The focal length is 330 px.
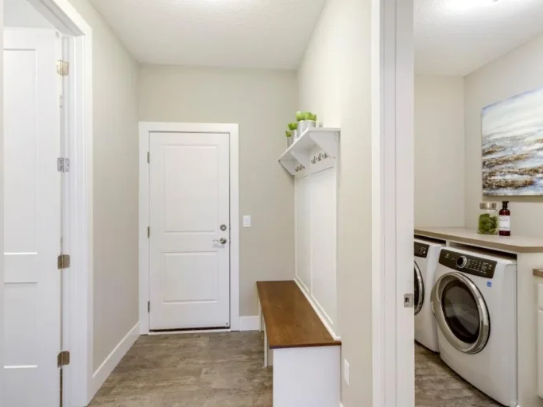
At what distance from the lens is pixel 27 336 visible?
199 centimetres

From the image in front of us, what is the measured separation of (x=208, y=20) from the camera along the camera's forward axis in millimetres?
2436

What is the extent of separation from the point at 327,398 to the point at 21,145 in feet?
7.66

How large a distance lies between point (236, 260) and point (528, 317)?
2.31 metres

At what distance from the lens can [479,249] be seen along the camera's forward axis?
7.34 feet

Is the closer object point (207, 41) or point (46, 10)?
point (46, 10)

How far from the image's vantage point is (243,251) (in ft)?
10.9

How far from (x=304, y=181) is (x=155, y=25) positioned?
5.48 feet

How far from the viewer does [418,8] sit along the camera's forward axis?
2223 millimetres

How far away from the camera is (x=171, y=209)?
3.27 m

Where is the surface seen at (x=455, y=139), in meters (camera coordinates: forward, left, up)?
(3.40, -1.91, 0.66)

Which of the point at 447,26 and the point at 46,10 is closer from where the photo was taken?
the point at 46,10

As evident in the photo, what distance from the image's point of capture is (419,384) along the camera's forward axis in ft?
7.48

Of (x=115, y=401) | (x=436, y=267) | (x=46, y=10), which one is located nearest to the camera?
(x=46, y=10)

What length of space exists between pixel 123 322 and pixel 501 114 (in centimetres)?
374

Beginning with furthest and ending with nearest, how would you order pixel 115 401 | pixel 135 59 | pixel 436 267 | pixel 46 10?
1. pixel 135 59
2. pixel 436 267
3. pixel 115 401
4. pixel 46 10

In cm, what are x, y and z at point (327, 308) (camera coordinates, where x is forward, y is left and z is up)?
(210, -36, -67)

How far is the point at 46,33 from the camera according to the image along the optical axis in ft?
6.52

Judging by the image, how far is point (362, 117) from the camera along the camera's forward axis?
5.06 ft

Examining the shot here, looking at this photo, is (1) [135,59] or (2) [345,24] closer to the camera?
(2) [345,24]

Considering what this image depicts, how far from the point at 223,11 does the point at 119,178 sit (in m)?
1.50

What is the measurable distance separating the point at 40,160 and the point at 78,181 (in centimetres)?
22

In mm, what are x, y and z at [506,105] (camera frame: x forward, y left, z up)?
(2875, -2050, 858)
